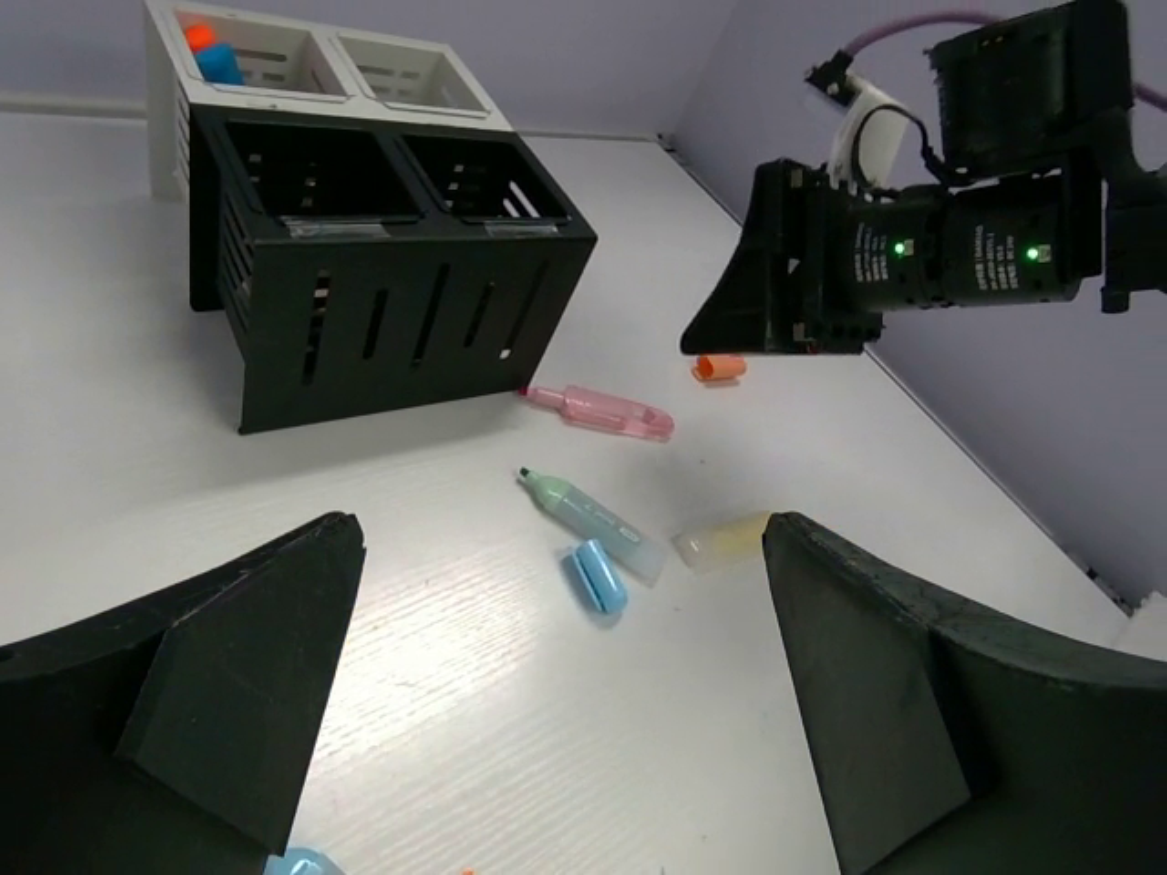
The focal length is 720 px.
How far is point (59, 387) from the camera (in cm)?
35.9
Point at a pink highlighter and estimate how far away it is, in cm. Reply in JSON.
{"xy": [586, 409], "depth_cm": 49.1}
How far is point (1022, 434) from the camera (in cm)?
69.5
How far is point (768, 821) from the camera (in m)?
0.359
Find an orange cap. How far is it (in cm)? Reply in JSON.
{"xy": [201, 37], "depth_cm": 38.8}
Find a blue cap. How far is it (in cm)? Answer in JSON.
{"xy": [593, 566], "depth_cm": 40.0}
